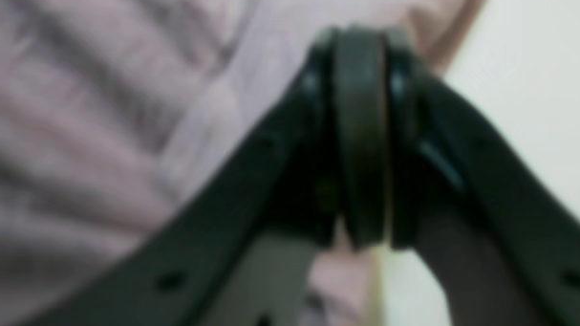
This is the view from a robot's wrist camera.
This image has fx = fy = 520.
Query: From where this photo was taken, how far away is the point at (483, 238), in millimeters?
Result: Looks like 67 millimeters.
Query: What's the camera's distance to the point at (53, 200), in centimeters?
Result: The camera is 20.5 centimeters from the point at (53, 200).
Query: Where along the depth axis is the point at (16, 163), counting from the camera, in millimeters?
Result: Around 206 millimeters.
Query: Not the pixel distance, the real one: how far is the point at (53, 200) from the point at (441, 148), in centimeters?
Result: Straight line: 16.3 centimeters.
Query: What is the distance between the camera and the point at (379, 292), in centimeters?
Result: It's roughly 19.7 centimeters from the lens.
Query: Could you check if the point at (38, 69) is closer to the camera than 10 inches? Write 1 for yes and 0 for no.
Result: 1
